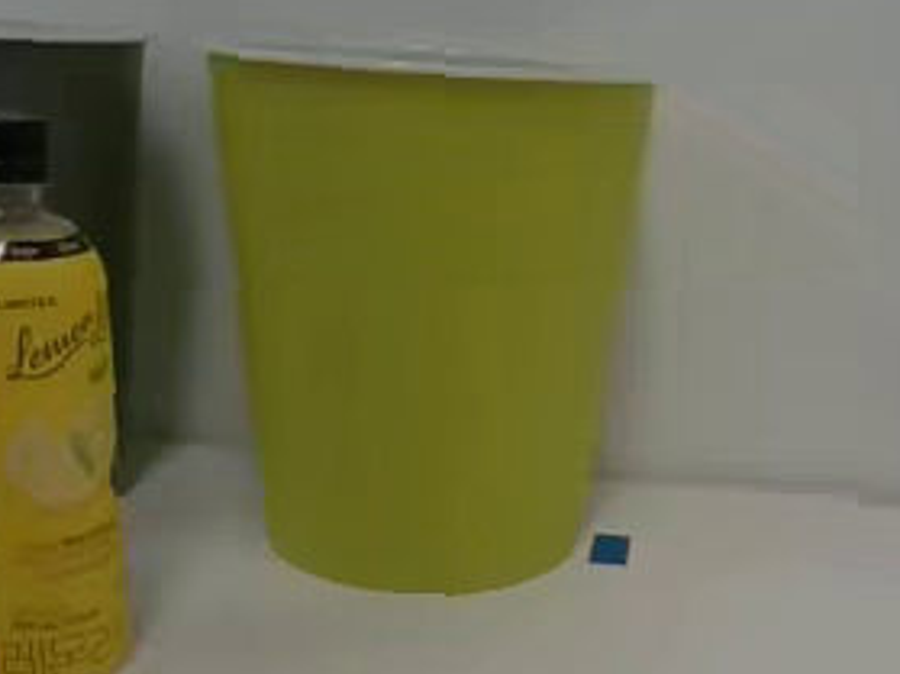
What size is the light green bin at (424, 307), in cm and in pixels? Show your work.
Real size ≈ 23.0 cm
Edge pixels: (407, 587), (433, 59)
Size in the image = √((433 − 407)² + (587 − 59)²) = 529 px
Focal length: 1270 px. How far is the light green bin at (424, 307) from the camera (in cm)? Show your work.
Distance from the camera = focal length × real size ÷ size in the image = 1270 × 23.0 ÷ 529 = 55.2 cm
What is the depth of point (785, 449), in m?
0.731
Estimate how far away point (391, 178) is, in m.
0.492
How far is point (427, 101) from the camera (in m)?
0.478
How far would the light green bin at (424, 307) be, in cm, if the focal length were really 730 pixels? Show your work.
Distance from the camera = focal length × real size ÷ size in the image = 730 × 23.0 ÷ 529 = 31.7 cm
